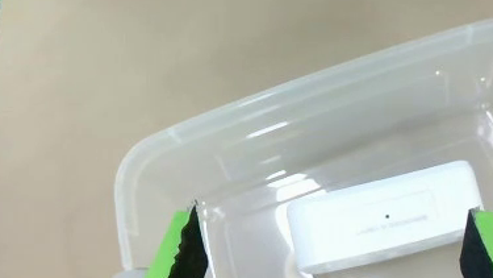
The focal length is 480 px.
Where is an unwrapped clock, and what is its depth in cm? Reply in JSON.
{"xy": [387, 233], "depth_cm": 30.1}
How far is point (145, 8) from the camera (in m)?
0.52
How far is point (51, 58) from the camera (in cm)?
51.2
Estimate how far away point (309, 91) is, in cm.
33.6
